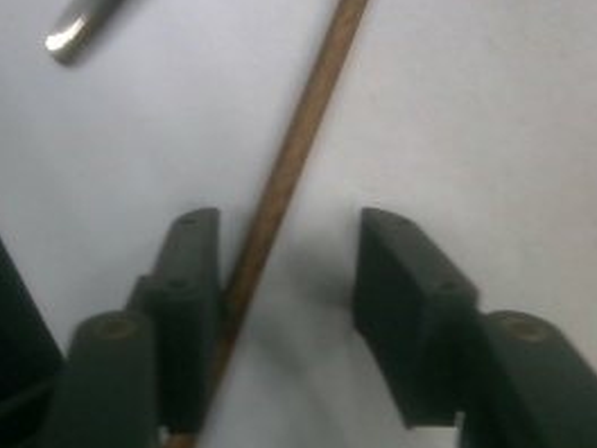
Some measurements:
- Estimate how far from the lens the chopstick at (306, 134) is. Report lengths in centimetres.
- ~11.0 centimetres
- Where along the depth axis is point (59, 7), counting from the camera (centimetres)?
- ~10.4 centimetres
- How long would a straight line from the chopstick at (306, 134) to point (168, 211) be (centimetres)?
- ~3.5 centimetres
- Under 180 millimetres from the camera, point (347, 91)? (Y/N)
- Y
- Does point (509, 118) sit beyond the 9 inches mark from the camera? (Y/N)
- N
